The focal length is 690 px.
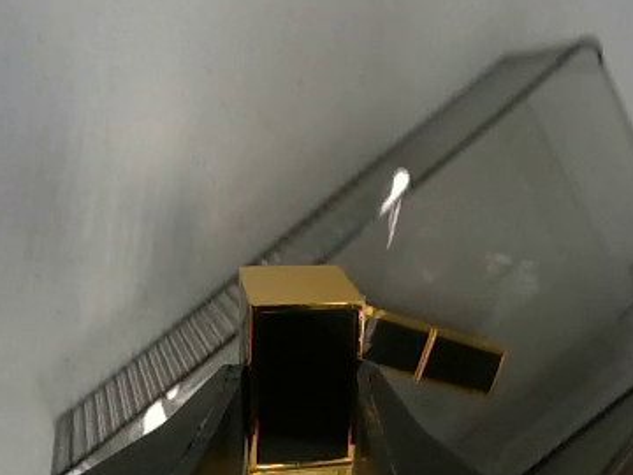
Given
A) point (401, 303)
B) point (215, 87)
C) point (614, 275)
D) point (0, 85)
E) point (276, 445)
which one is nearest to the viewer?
point (276, 445)

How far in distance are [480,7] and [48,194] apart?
177 millimetres

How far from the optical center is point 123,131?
0.794 feet

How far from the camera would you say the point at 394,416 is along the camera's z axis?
0.108 m

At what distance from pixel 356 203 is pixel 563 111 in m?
0.101

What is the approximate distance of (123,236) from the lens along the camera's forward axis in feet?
0.815

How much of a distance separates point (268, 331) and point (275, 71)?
146 mm

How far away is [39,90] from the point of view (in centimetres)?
23.2

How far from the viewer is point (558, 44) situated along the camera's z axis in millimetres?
291

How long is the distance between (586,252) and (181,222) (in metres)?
0.184

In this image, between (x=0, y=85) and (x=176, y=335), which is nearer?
(x=0, y=85)

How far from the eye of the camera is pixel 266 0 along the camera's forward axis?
0.821 ft

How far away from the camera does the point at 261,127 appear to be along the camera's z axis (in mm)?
257

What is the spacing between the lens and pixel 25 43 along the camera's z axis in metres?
0.228

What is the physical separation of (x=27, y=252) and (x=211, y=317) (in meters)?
0.067

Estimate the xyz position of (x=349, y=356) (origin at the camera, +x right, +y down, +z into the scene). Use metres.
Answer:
(0.007, 0.024, 0.137)

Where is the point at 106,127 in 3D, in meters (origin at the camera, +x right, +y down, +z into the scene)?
(-0.072, -0.037, 0.240)

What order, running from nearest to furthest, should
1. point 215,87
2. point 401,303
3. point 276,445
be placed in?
1. point 276,445
2. point 215,87
3. point 401,303

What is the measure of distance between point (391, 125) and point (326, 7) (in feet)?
0.163

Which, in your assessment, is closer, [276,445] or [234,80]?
[276,445]

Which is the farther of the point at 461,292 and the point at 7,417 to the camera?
the point at 461,292

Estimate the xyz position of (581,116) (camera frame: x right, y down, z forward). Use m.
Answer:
(0.114, -0.052, 0.301)

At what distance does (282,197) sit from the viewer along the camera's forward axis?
0.867ft
